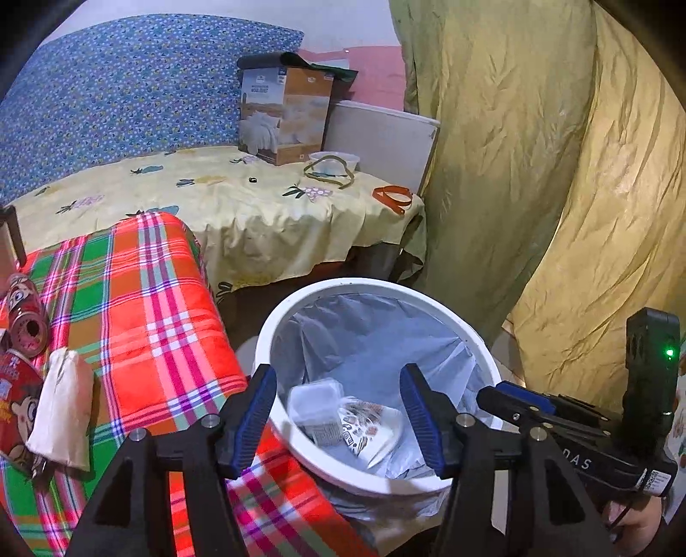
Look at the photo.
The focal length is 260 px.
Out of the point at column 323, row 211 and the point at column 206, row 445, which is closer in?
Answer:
The point at column 206, row 445.
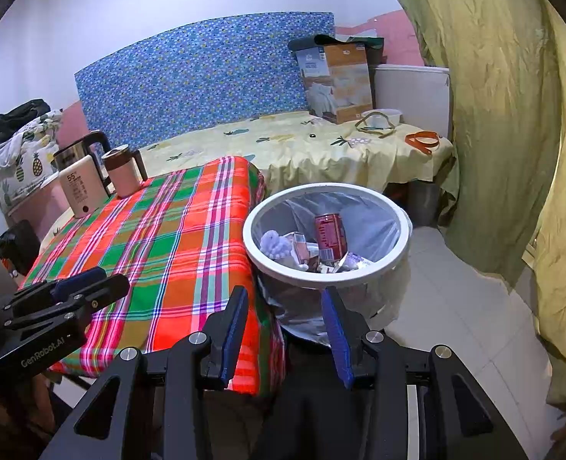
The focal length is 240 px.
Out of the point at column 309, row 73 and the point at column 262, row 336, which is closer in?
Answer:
The point at column 262, row 336.
